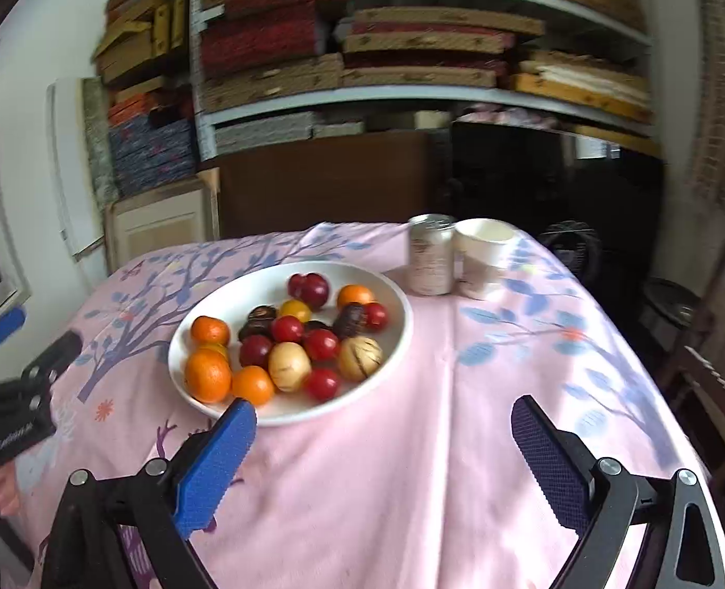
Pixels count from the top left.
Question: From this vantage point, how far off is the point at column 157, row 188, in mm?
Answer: 1090 mm

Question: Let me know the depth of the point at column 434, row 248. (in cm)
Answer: 35.8 cm

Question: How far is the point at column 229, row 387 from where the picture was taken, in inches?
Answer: 9.6 in

